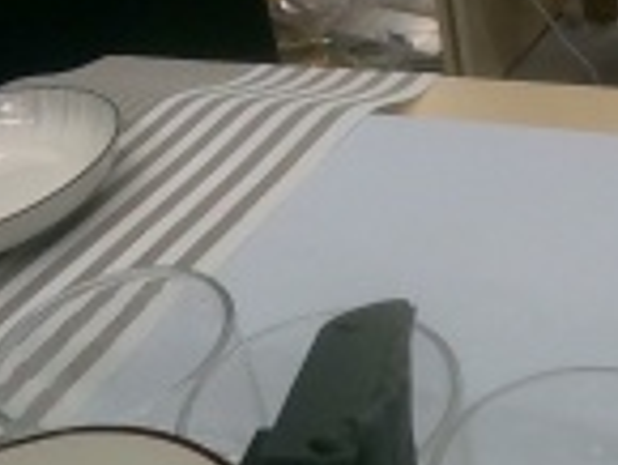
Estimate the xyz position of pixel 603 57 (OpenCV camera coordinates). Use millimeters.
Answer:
(681, -408, 2108)

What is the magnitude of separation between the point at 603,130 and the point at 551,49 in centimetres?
175.8

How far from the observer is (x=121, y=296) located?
0.317 metres

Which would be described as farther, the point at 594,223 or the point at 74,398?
the point at 594,223

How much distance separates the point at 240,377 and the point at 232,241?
21.7cm

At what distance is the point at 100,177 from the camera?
0.525 metres

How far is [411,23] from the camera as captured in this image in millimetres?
2327

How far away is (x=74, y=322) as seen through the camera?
31.5 cm

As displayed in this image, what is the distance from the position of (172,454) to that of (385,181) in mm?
333

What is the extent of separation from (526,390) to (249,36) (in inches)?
59.74

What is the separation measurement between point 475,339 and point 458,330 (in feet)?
0.033

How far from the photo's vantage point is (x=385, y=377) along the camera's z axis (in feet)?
0.287

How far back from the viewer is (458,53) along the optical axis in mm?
1972

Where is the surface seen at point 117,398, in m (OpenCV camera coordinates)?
(-0.064, 0.057, 0.328)

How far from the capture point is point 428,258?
16.91 inches

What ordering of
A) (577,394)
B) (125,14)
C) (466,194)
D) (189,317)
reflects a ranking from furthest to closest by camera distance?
(125,14)
(466,194)
(189,317)
(577,394)

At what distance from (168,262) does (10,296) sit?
7.7 cm

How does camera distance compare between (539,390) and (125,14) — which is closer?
(539,390)

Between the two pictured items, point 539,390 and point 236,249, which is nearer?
point 539,390

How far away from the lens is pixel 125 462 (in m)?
0.184

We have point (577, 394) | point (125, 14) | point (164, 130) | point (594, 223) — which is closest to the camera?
point (577, 394)

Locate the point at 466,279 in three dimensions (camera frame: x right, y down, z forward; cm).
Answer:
(7.0, 2.1, 40.8)

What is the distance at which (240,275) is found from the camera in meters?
0.452
